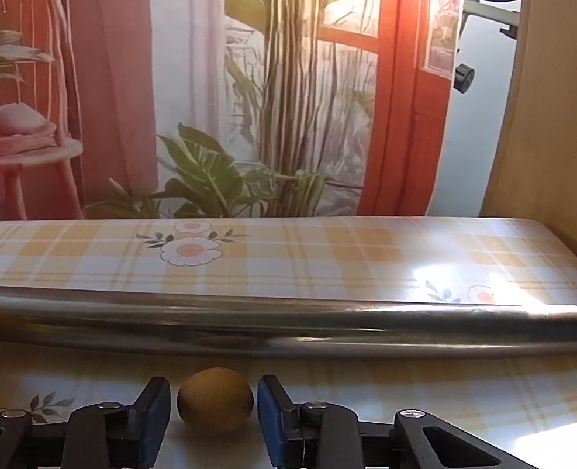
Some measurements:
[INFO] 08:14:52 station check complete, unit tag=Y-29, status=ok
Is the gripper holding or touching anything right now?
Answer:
A round, brownish-orange object sits between its two black fingers, though it's hard to tell whether they are touching it.
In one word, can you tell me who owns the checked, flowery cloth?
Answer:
Unknown
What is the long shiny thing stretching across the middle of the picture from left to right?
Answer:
A shiny metal bar
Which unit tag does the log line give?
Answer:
The log line gives the unit tag as Y-29.
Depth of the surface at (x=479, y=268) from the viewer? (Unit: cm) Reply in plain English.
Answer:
I'd estimate 28.6 cm.
